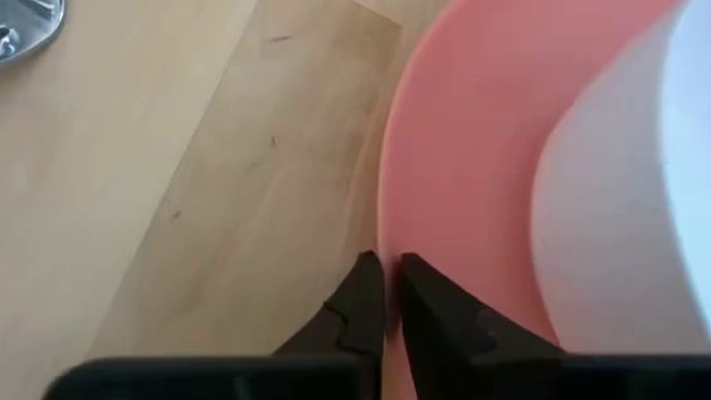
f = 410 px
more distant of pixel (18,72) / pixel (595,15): pixel (595,15)
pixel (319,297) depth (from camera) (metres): 0.130
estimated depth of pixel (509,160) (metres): 0.139
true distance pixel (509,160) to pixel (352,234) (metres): 0.059
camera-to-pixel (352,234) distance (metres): 0.139
